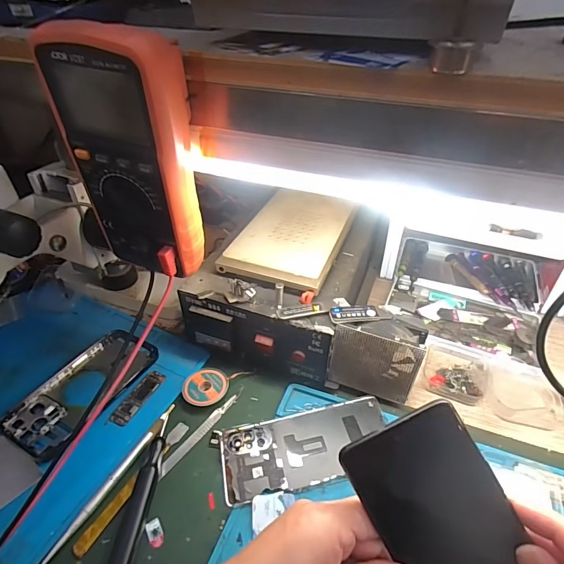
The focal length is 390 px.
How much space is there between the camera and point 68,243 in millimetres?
374

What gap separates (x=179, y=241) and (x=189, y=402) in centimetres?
16.9

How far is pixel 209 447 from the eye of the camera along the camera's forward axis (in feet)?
1.152

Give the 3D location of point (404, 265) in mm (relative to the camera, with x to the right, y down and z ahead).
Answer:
(168, -22, 529)

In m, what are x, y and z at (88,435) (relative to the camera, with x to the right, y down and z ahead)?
(-0.176, 0.139, 0.350)

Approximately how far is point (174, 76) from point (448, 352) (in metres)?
0.381

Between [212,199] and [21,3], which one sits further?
[212,199]

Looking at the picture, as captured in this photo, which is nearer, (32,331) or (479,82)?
(479,82)

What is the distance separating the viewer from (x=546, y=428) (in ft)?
1.214

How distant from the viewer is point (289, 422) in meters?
0.365

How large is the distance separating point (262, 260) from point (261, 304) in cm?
4.9

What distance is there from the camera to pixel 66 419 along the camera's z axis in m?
0.368

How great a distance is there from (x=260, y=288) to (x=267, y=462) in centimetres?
16.0

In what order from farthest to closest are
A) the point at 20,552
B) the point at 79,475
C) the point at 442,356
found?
the point at 442,356 > the point at 79,475 > the point at 20,552

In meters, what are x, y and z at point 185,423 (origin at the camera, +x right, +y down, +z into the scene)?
(-0.093, 0.137, 0.373)

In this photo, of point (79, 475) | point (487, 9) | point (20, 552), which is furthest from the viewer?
point (79, 475)

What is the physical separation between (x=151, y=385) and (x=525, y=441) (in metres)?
0.365

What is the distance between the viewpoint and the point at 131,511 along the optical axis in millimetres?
297

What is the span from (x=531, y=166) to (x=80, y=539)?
399 millimetres

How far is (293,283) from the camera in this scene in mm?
371

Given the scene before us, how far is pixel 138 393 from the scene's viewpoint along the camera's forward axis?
389mm

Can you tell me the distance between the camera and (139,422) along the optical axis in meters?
0.370

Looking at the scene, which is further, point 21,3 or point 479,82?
point 21,3
